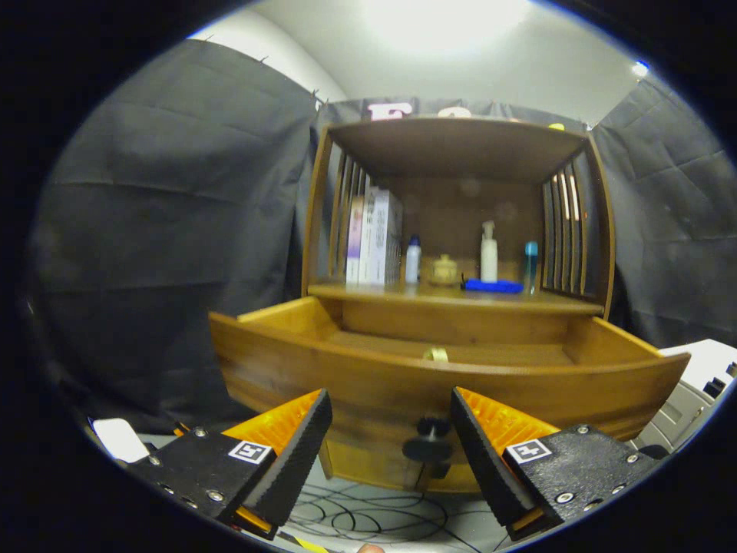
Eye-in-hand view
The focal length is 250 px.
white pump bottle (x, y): (488, 252)
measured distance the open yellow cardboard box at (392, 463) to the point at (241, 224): Open yellow cardboard box not visible
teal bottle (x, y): (530, 265)
